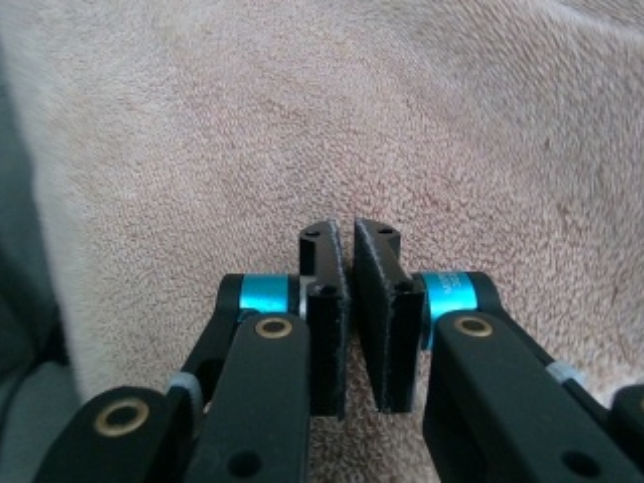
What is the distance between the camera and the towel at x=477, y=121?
165 mm.
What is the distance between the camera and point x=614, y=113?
163 mm.
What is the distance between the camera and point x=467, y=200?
152 mm.
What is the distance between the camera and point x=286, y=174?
155 mm.
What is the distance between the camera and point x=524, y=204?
152 mm.
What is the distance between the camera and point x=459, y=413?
67 mm.
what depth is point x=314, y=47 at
180 mm.
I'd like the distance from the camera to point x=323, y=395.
84 mm.
